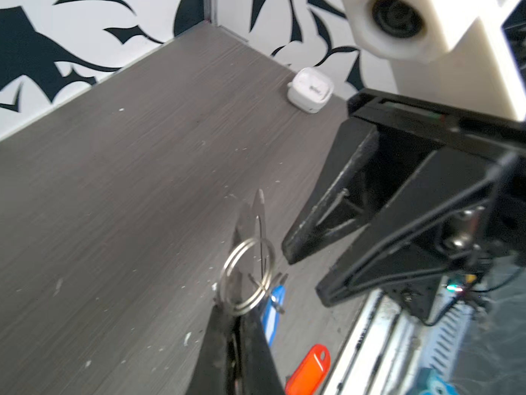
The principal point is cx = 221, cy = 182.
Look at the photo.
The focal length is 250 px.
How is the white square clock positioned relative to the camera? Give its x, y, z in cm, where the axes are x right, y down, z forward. 18.3, -18.6, 59.4
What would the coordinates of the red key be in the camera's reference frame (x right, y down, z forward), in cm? 10.2, 25.4, 34.5
